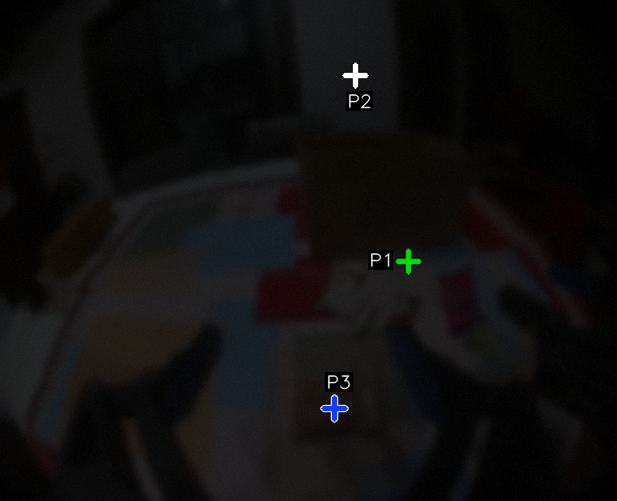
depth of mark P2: 41.0 inches.
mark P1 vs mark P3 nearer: Mark P3.
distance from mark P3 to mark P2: 59.7 inches.
